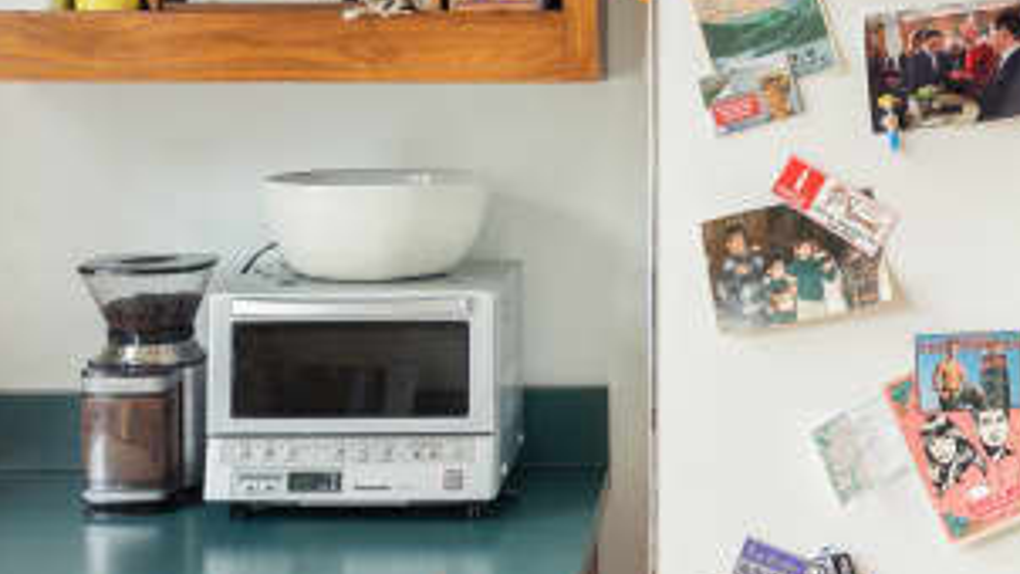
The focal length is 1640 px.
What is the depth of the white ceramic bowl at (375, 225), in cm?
202.9
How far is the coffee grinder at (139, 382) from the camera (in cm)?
204.1
